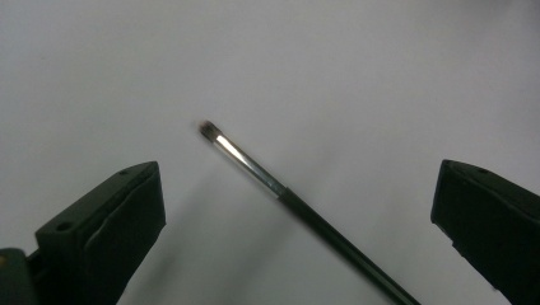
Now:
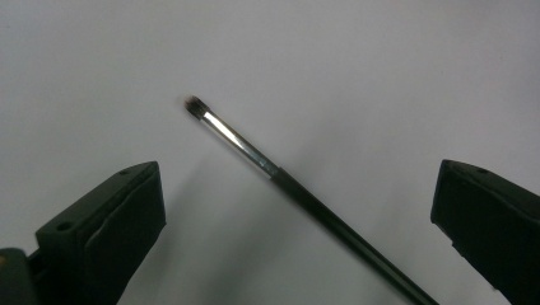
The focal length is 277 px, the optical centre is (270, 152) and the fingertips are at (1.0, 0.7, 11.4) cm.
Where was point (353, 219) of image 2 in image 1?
[353, 231]
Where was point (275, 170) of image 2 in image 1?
[283, 190]
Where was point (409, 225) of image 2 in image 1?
[407, 231]
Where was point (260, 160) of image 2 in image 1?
[268, 181]
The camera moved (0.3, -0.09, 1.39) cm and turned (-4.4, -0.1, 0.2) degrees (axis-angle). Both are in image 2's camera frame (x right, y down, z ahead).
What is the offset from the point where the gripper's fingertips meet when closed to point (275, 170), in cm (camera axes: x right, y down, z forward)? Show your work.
In image 1: (283, 190)
Lens distortion: small
Without the rotation = (283, 190) rotated by (4.4, 0.1, -0.2) degrees = (283, 168)
Disparity in x = 283 - 275 = 8 px, too small to triangulate
Estimated depth ≈ 12.9 cm
Right of the camera = (x - centre x) * depth / focal length = (275 - 270) * 12.9 / 277 = 0.2 cm
Down from the camera = (y - centre y) * depth / focal length = (170 - 152) * 12.9 / 277 = 0.8 cm
Offset = (right, down, depth) - fingertips = (0.2, 0.8, 12.9) - (1.0, 0.7, 11.4) = (-0.8, 0.1, 1.5) cm
Is that point where the fingertips would close? maybe
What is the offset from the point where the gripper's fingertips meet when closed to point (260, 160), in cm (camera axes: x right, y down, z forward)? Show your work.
In image 1: (268, 181)
Lens distortion: small
Without the rotation = (268, 181) rotated by (4.4, 0.1, -0.2) degrees = (269, 160)
Disparity in x = 269 - 260 = 9 px, too small to triangulate
Estimated depth ≈ 12.9 cm
Right of the camera = (x - centre x) * depth / focal length = (260 - 270) * 12.9 / 277 = -0.5 cm
Down from the camera = (y - centre y) * depth / focal length = (160 - 152) * 12.9 / 277 = 0.4 cm
Offset = (right, down, depth) - fingertips = (-0.5, 0.4, 12.9) - (1.0, 0.7, 11.4) = (-1.5, -0.3, 1.5) cm
Is that point where the fingertips would close? no
